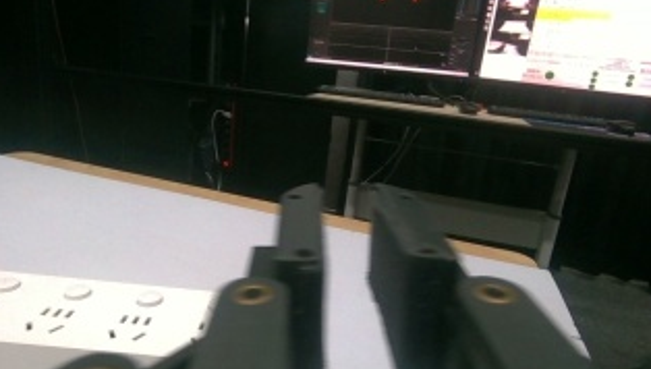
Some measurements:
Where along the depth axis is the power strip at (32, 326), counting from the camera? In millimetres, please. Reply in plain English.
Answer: The power strip at (32, 326) is at a depth of 222 millimetres.
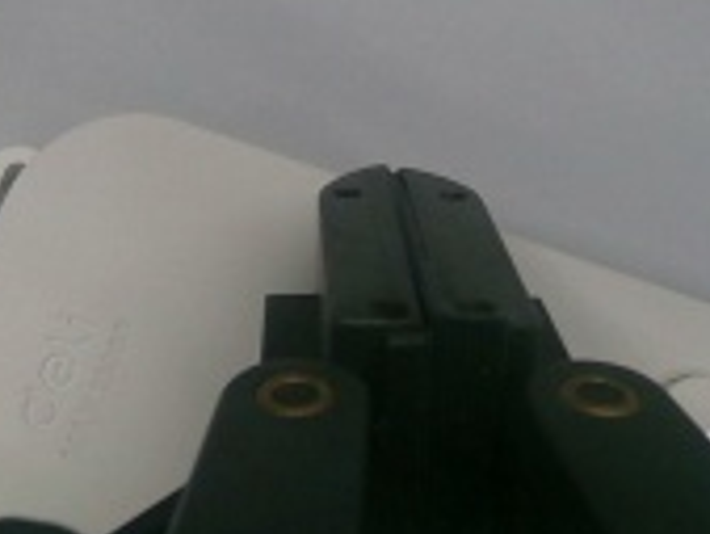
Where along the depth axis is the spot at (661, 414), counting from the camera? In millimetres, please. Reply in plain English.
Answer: The spot at (661, 414) is at a depth of 72 millimetres.
